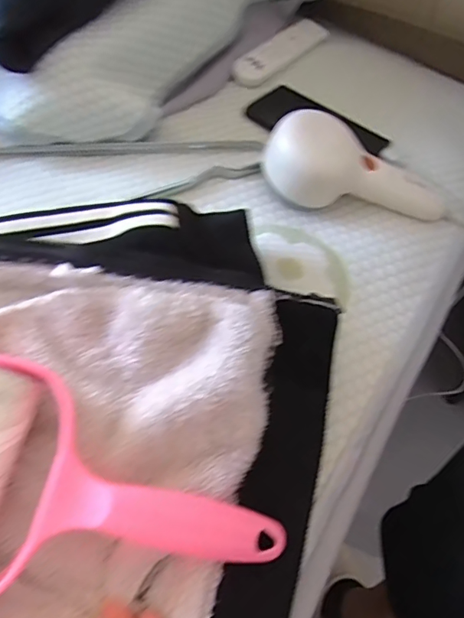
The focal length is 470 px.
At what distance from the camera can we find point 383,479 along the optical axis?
2.483 feet

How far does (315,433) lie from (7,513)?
0.178 metres

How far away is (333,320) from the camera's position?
0.325 metres

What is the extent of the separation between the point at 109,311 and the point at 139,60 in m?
0.301

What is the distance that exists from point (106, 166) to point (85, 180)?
0.027m

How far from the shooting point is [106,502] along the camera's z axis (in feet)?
0.736

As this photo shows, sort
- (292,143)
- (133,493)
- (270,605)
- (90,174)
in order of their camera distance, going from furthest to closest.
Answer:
(90,174) > (292,143) > (270,605) > (133,493)

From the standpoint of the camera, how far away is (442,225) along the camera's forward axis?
446mm

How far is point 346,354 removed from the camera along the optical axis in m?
0.348

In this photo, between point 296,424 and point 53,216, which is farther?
point 53,216

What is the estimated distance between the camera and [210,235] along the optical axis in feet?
1.107

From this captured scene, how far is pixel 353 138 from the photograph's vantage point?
1.367ft

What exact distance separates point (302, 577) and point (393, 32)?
66.5 cm

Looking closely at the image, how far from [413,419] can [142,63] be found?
0.622 metres

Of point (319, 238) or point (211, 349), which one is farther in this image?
point (319, 238)

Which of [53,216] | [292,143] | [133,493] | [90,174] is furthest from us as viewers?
[90,174]

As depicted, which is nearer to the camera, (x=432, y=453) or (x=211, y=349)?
(x=211, y=349)

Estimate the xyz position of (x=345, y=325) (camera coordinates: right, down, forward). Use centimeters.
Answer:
(8.7, 1.3, 36.4)

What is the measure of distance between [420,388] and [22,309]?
2.105 feet

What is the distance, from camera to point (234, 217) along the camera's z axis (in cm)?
36.2

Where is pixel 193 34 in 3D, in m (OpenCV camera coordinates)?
(-0.041, -0.290, 0.501)

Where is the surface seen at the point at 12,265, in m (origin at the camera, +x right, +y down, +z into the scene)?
(-0.134, -0.026, 0.290)

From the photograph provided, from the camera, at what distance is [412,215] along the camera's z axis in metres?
0.438
